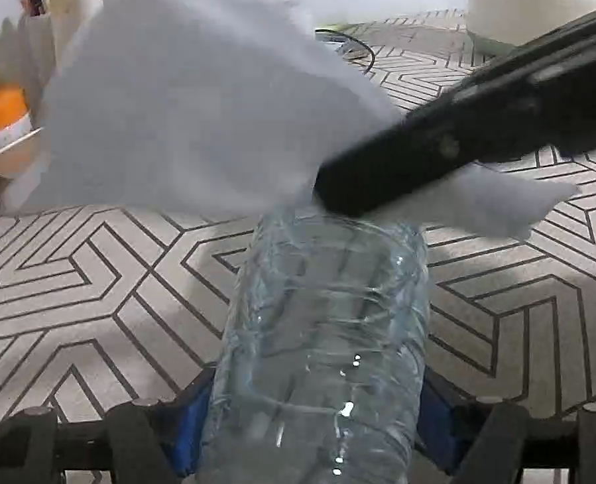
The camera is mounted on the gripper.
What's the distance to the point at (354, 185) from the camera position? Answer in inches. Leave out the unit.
5.0
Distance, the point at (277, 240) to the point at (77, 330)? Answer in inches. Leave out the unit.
4.6
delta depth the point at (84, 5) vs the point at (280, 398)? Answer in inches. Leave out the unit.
6.7
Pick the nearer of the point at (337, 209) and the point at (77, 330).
point at (337, 209)
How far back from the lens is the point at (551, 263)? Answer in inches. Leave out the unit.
8.6
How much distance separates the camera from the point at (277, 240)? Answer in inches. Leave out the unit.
5.2
